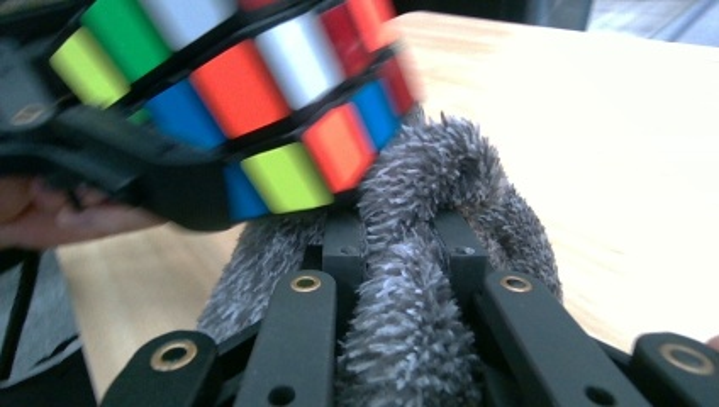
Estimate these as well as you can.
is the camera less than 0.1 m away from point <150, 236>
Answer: No.
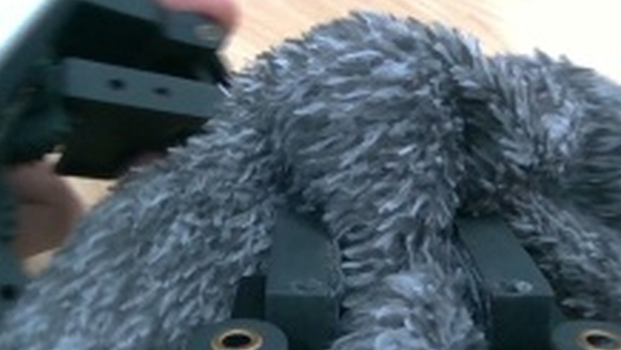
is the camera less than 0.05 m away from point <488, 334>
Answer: No.
